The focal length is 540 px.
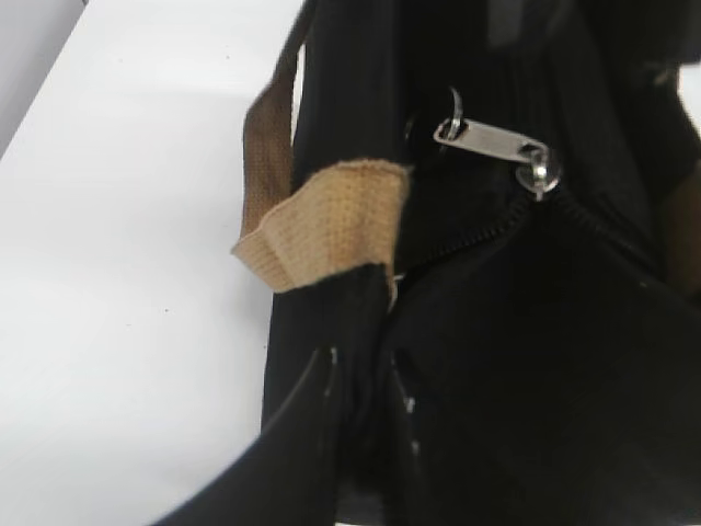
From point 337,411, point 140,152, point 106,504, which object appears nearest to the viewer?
point 337,411

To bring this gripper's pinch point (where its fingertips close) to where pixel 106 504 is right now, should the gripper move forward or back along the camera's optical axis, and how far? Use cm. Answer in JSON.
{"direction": "forward", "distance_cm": 10.2}

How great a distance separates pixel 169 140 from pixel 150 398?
0.437 ft

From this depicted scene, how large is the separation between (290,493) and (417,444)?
0.021 meters

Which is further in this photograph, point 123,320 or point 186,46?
point 186,46

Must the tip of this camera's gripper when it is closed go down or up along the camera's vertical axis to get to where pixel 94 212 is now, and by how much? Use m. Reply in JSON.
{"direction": "up", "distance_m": 0.051}

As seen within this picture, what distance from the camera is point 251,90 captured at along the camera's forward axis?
298 millimetres

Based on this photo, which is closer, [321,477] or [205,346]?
[321,477]

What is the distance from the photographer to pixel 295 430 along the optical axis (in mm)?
84

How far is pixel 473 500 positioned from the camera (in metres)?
0.066

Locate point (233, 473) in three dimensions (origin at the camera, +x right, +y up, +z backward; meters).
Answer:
(-0.016, -0.030, -0.073)

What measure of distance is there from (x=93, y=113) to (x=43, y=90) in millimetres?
35

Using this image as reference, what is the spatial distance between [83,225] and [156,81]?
0.091m

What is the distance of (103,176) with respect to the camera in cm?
28.1

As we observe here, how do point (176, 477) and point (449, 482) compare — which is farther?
point (176, 477)

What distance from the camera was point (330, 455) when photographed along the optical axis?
0.078 meters

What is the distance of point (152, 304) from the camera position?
25.5 cm

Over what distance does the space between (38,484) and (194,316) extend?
0.091 m

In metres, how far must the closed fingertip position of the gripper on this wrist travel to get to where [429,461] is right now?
0.046

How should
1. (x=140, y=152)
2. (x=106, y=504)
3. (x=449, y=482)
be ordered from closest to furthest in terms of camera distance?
(x=449, y=482) → (x=106, y=504) → (x=140, y=152)

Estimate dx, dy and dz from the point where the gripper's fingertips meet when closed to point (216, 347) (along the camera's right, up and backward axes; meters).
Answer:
(-0.065, -0.013, -0.127)

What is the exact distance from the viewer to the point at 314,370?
0.345 feet

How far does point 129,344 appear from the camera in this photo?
0.248 meters

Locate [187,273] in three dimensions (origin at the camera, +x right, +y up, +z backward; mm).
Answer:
(-80, -12, -260)

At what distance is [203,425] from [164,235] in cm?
9.4

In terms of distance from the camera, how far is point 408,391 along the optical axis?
96mm

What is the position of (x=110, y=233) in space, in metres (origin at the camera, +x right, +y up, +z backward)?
(-0.121, 0.007, -0.269)
